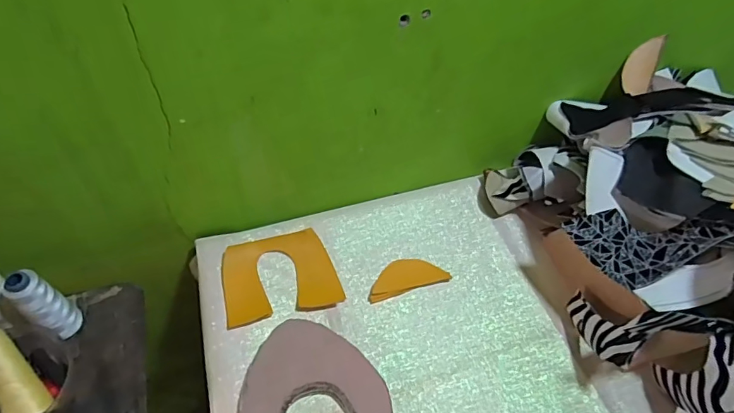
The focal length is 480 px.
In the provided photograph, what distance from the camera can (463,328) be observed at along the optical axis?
0.60 m

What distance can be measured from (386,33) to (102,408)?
1.742 feet

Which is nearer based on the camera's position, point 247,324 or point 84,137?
point 84,137

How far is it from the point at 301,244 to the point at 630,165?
1.386 ft

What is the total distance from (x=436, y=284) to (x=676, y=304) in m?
0.27

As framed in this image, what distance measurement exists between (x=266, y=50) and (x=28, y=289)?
366 millimetres

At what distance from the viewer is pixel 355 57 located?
0.54 meters

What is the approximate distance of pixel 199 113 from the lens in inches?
20.70

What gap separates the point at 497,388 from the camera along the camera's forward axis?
558 millimetres

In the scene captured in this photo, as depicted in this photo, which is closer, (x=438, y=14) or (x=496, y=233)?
(x=438, y=14)

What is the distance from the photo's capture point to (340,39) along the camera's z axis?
51.4cm

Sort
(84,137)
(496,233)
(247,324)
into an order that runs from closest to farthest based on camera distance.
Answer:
(84,137) < (247,324) < (496,233)

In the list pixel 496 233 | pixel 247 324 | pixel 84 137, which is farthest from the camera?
pixel 496 233

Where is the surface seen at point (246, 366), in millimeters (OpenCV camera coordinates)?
(-141, 187, 557)

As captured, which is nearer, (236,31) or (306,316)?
(236,31)

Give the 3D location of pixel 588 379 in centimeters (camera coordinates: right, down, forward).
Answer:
(26.3, 20.6, 56.6)

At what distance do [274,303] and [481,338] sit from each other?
10.46 inches

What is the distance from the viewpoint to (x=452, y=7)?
0.52 m

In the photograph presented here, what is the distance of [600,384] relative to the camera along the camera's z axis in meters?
0.56

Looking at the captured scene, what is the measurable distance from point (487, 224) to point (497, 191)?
5.1 centimetres

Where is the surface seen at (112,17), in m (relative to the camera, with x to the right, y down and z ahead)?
(-0.228, -0.169, 0.426)

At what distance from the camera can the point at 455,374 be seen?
56.6cm

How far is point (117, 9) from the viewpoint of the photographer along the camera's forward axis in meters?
0.42
